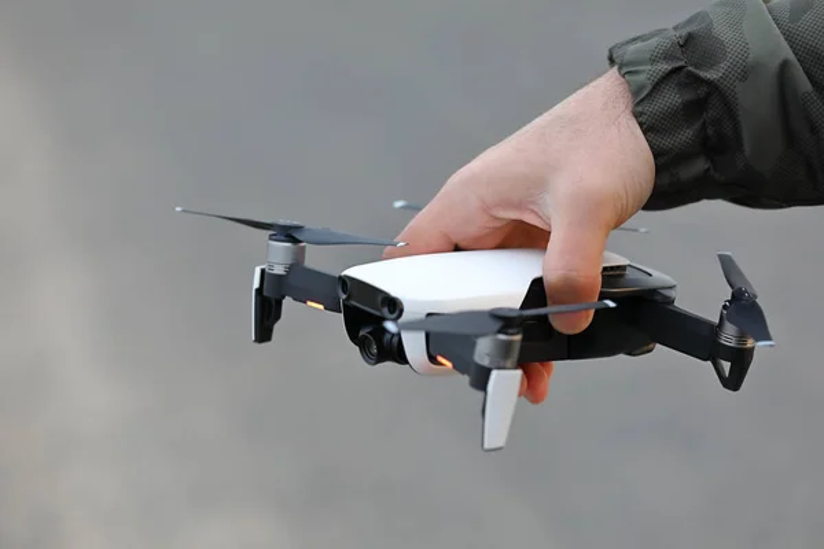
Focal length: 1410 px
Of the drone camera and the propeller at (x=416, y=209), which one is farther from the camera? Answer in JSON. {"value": "propeller"}
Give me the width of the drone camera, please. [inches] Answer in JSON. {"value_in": 0.9}
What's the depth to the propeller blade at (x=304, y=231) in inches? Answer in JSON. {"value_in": 26.6}
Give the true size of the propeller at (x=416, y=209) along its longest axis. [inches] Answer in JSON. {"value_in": 5.4}
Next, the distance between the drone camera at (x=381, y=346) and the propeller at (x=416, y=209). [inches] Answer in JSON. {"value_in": 6.3}
